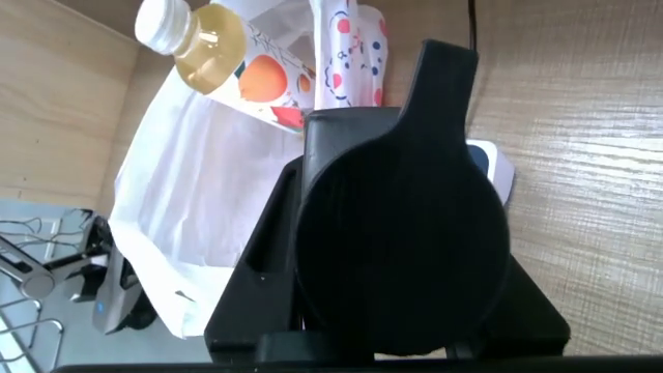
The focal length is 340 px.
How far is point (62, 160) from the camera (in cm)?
59.7
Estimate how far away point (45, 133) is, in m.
0.57
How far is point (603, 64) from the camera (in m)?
0.23
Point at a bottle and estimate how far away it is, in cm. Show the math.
Pixel: (233, 65)
Edges: (207, 96), (244, 22)
Apparent span = √((244 - 207)² + (96 - 22)²) = 83 px
True span ≈ 6.4 cm
Distance = focal length · true span / apparent span = 340 · 6.4 / 83 = 26.2 cm
